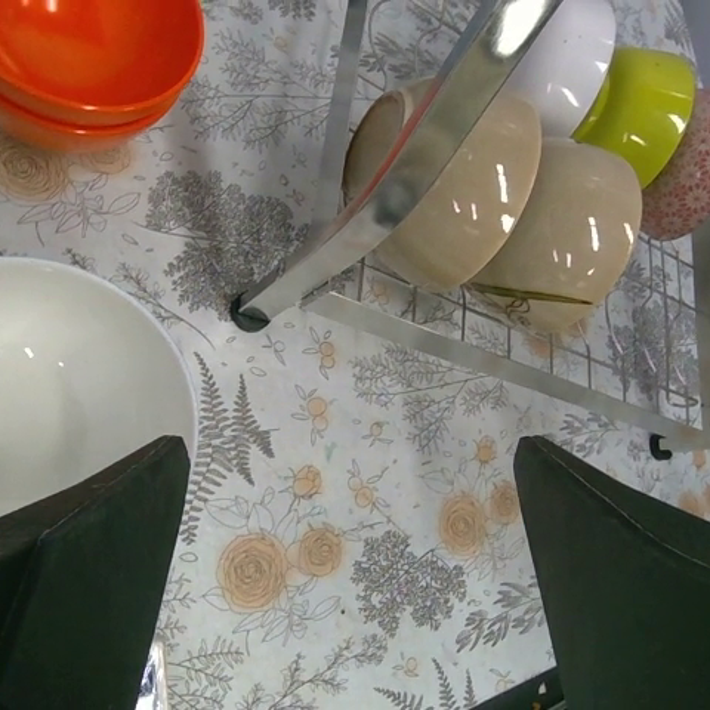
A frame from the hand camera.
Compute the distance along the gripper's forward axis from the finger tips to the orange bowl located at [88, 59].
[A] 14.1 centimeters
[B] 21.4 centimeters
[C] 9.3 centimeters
[B] 21.4 centimeters
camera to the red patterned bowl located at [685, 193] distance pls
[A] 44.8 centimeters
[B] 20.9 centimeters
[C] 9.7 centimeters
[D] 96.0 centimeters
[A] 44.8 centimeters
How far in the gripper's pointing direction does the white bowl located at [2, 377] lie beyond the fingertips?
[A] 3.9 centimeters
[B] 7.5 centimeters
[B] 7.5 centimeters
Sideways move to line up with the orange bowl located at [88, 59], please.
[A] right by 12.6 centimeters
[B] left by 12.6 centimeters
[B] left by 12.6 centimeters
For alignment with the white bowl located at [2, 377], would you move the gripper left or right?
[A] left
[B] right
[A] left
